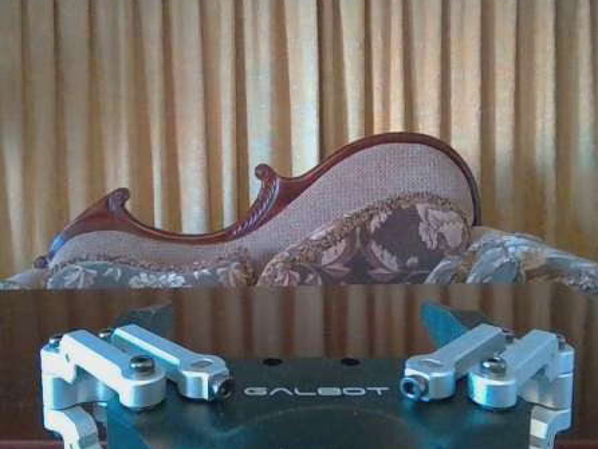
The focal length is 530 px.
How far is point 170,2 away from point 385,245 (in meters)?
1.578

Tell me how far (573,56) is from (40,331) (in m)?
2.642

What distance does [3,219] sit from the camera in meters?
2.518

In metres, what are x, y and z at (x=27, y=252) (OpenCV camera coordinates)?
(-1.358, 0.141, 2.562)

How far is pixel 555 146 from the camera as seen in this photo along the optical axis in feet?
8.272

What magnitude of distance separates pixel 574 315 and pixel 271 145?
76.12 inches

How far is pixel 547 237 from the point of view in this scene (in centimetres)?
255.3

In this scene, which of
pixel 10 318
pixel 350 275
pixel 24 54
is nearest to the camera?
pixel 10 318

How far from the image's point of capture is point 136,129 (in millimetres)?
2457

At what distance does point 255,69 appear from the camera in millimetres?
2432

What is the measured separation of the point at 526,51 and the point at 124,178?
201.3cm

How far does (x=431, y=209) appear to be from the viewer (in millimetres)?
1737

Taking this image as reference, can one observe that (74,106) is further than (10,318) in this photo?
Yes

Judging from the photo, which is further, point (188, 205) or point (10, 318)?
point (188, 205)

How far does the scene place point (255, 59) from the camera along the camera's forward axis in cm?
242.7

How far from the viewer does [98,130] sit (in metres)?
2.473

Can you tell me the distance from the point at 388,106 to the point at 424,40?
0.354 meters

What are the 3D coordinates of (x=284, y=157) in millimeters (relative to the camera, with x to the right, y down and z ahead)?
(-69, -324, 2509)

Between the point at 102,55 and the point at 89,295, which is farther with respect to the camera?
the point at 102,55

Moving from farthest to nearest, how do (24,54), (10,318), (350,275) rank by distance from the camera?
(24,54) → (350,275) → (10,318)

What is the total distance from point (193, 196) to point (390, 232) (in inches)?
44.55

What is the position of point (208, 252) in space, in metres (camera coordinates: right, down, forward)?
(-0.336, 0.102, 1.940)

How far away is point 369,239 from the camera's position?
5.699 feet
